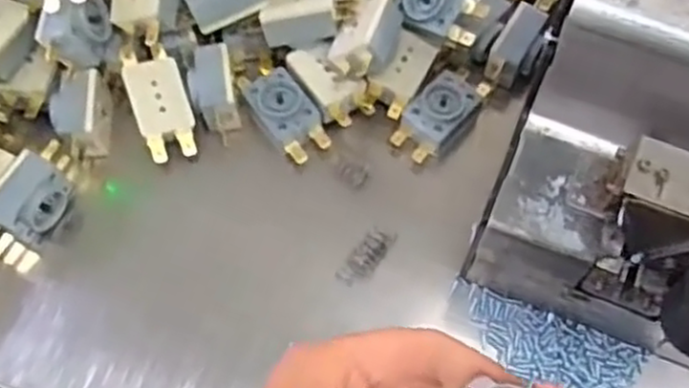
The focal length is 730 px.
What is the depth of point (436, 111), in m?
0.374
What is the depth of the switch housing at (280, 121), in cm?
37.8
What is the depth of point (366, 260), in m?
0.354
